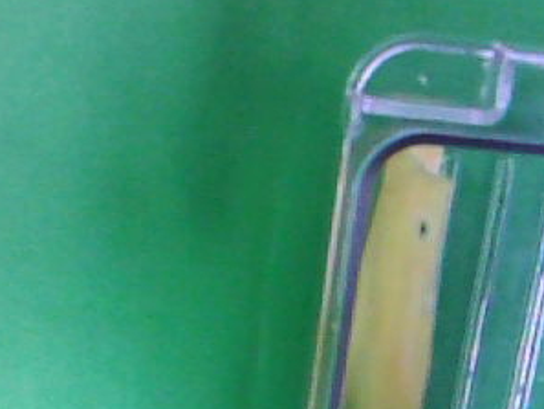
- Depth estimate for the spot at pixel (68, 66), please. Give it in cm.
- 16.9cm
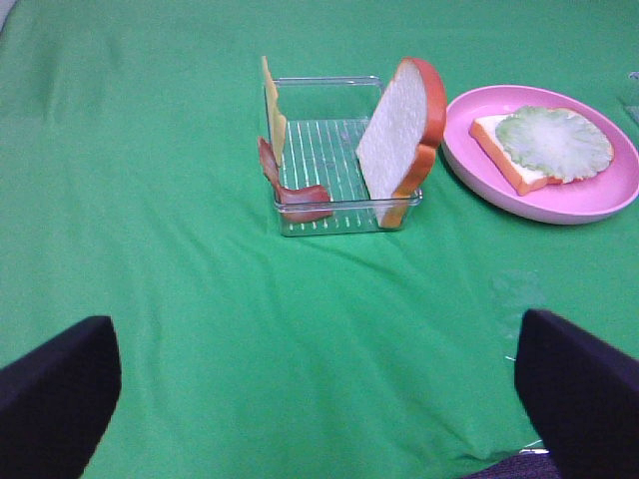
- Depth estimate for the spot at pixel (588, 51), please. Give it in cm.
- 72.3cm
